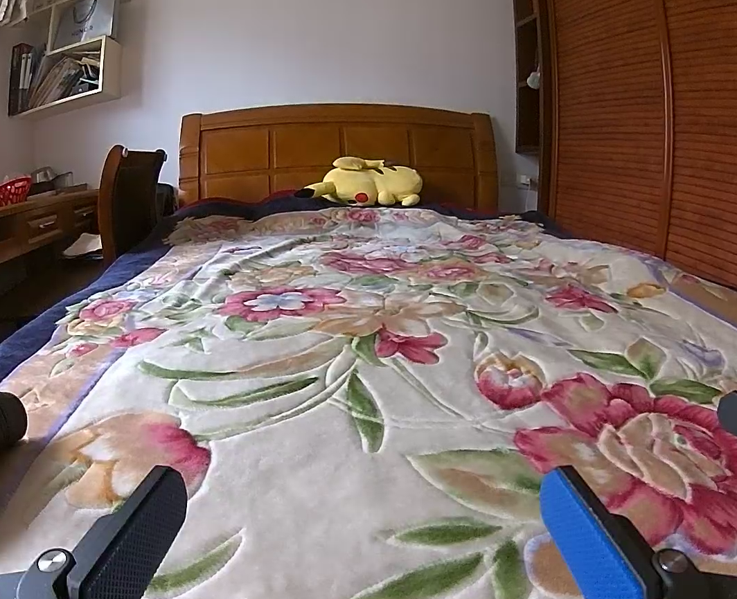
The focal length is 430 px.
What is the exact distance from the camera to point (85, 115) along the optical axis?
1.516m

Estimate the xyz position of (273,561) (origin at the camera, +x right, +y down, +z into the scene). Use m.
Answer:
(-0.050, 0.134, 0.187)

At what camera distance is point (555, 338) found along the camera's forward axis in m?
0.510

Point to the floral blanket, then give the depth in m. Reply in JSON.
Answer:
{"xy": [345, 372], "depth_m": 0.407}

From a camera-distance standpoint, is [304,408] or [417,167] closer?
[304,408]

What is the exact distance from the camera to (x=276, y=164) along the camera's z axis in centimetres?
166.9

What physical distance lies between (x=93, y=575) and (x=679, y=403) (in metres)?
0.471

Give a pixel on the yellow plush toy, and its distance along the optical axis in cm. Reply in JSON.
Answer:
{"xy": [366, 182], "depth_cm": 155.1}

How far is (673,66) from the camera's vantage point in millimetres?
836

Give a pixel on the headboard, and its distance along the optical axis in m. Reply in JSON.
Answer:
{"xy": [339, 147], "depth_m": 1.701}

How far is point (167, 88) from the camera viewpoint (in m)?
1.570

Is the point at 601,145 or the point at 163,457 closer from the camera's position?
the point at 163,457

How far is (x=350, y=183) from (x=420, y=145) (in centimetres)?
41.9

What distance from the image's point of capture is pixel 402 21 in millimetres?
1642

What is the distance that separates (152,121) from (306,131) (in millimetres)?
691

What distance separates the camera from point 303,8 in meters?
1.566

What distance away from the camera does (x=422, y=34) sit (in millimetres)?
1675

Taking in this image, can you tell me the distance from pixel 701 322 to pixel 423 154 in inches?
55.06

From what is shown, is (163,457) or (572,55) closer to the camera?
(163,457)

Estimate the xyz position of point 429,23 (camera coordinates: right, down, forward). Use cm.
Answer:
(27.6, -128.0, 165.9)
